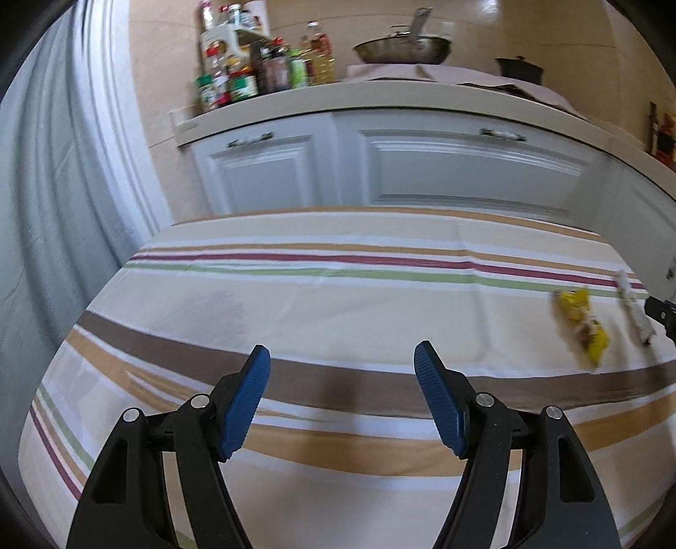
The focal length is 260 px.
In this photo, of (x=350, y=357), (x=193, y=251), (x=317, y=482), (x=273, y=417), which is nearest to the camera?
(x=317, y=482)

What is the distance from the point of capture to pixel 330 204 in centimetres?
63.6

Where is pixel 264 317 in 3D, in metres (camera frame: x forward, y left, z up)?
(0.202, 0.063, -0.027)

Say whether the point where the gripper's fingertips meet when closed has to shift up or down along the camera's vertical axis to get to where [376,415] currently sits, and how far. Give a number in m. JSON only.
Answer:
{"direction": "down", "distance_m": 0.041}

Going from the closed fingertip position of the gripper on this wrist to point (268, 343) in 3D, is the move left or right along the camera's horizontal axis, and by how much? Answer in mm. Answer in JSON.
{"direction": "left", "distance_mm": 54}

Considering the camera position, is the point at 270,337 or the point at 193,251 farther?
the point at 193,251

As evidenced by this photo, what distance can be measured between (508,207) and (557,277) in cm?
47.9

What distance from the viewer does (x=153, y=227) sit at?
0.49 meters

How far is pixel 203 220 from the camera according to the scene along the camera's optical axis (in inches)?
14.81

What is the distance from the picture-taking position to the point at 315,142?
0.53 m

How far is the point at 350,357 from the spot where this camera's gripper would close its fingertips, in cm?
4.0

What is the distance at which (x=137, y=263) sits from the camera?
0.30 meters

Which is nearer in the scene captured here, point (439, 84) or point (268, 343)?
point (268, 343)

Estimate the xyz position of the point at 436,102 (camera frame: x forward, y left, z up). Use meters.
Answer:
(0.422, -0.200, 0.382)

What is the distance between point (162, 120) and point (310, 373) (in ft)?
2.34

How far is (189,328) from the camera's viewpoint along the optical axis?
0.20 m

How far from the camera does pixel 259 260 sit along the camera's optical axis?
10.38 inches

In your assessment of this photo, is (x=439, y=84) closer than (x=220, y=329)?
No

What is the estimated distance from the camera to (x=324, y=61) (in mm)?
613

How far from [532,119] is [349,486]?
28.16 inches

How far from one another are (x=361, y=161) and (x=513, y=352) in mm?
535

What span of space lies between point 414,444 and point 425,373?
5.3 centimetres

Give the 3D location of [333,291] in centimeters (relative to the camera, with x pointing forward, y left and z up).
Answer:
(21.7, 0.7, -0.7)

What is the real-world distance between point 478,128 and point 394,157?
216 mm

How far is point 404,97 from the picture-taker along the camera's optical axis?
0.43 m

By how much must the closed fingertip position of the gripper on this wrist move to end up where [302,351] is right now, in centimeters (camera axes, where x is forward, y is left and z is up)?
(4.4, 2.7, -1.3)

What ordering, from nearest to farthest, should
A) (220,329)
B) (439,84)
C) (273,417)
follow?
1. (273,417)
2. (220,329)
3. (439,84)
